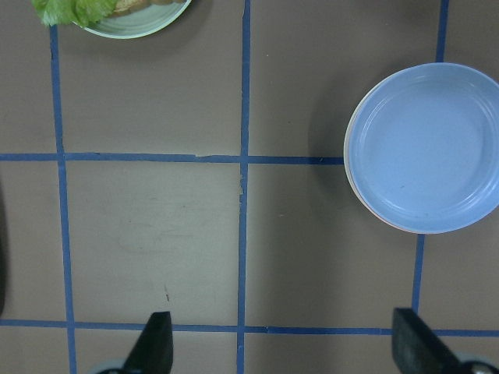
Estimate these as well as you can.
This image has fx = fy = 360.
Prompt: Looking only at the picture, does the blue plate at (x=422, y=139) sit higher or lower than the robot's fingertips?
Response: Higher.

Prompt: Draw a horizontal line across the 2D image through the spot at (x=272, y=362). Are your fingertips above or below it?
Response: Above.

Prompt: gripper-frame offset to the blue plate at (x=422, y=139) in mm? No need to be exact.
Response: Right by 203 millimeters, up by 85 millimeters, forward by 314 millimeters.

